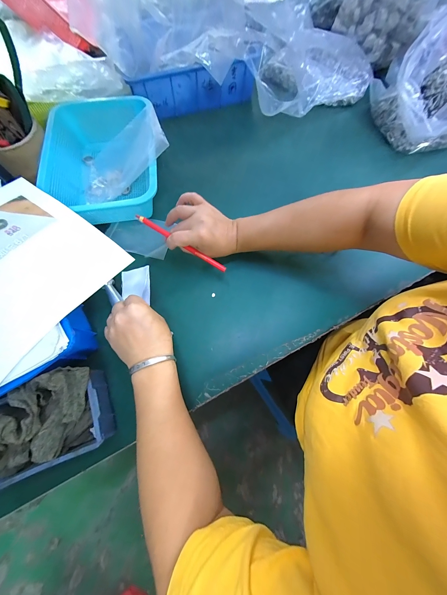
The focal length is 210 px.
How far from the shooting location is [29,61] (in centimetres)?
44.1

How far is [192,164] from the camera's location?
18.13 inches

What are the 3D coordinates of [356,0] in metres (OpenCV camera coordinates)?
(0.266, -0.595, 0.424)

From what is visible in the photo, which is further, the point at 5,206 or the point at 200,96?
the point at 200,96

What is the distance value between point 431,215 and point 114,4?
2.125ft

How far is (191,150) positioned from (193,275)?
0.304m

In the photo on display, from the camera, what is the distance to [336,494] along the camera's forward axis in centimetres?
15.9

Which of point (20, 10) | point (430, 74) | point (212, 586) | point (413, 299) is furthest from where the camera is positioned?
point (20, 10)

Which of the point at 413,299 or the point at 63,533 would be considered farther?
the point at 63,533

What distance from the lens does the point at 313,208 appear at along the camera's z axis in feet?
0.957

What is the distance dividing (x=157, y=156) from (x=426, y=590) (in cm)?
50.6

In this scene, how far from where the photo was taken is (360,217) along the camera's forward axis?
0.847 ft

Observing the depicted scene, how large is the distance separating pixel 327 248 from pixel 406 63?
1.244 ft

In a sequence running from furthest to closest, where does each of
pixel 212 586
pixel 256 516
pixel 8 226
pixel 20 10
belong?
pixel 256 516 → pixel 20 10 → pixel 8 226 → pixel 212 586

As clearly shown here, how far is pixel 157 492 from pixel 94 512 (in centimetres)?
104.3

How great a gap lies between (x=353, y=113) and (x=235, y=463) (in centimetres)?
107.2

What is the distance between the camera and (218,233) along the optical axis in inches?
12.57

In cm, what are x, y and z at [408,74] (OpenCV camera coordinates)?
(32.4, -39.1, 37.2)

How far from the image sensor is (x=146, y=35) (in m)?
0.449

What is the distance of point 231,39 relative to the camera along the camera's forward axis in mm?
401

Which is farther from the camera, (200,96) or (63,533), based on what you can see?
(63,533)

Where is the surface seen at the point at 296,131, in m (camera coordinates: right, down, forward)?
(0.161, -0.367, 0.467)

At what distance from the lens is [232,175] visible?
1.511 ft
